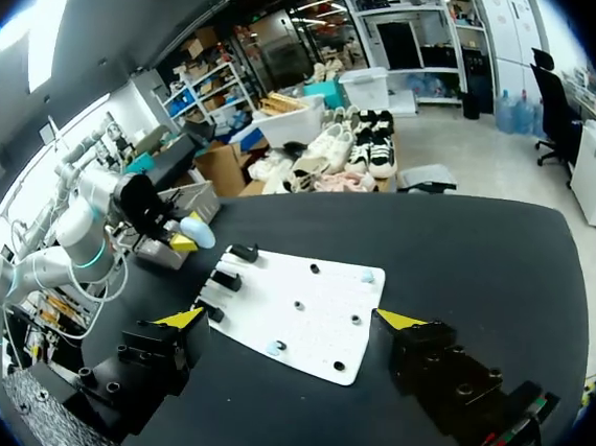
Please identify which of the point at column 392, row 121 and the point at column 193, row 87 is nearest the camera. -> the point at column 392, row 121
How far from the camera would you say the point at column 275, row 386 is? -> ~0.22 m
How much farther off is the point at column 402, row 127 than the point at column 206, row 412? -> ~1.92 m
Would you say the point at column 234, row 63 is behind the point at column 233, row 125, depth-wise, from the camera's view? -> no
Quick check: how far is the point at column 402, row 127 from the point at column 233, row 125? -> ~2.58 m
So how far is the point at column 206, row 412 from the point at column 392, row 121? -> ~1.30 m
